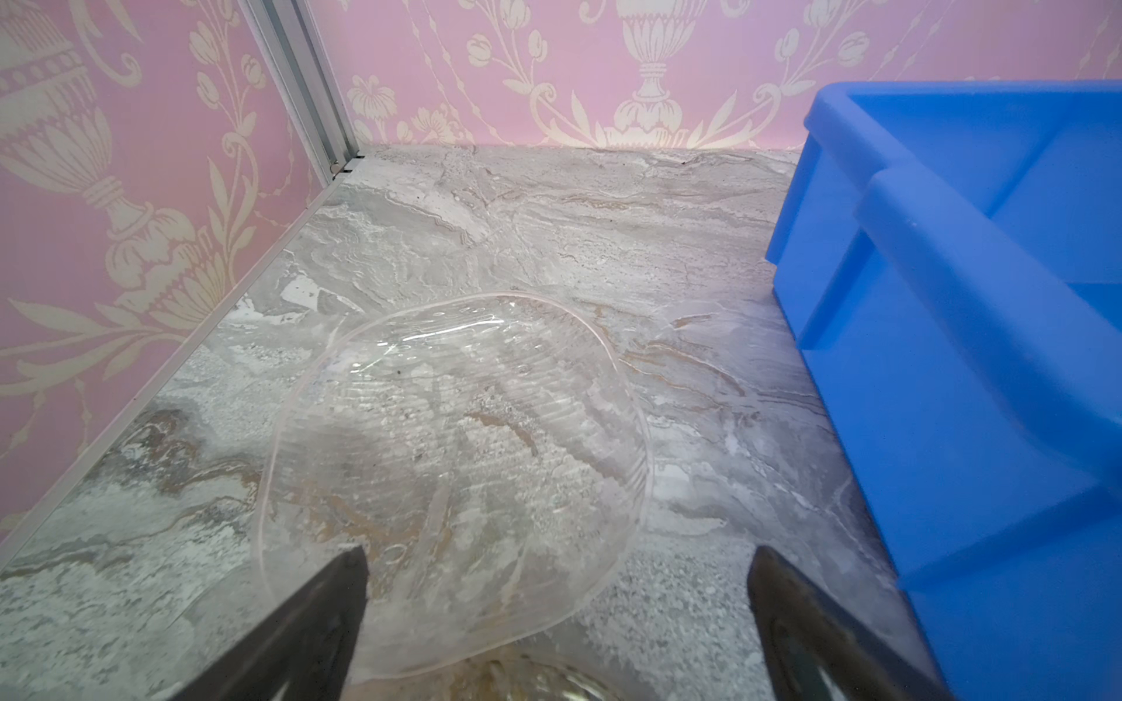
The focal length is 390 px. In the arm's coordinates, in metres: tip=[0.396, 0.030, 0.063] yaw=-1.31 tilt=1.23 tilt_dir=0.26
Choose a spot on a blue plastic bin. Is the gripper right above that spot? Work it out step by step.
Blue plastic bin: pixel (944, 252)
Going straight down, the gripper lands at: (558, 618)
Offset right in the picture ≈ 0.096 m
Offset up in the picture ≈ 0.053 m
Picture right, in the arm's axes = (cos(yaw), sin(yaw)) = (cos(-1.31), sin(-1.31)) = (0.258, -0.966)
Picture up, in the arm's axes = (-sin(yaw), cos(yaw)) = (0.966, 0.258)
Move = offset right × picture right + offset up × picture up = 0.096 × (0.258, -0.966) + 0.053 × (0.966, 0.258) = (0.076, -0.079) m
Target = tip + move = (0.396, 0.030) + (0.076, -0.079) = (0.472, -0.049) m
Length of the move = √(0.076² + (-0.079)²) = 0.110 m
Lined up (within 0.02 m)? 0.110 ≥ 0.02, so no
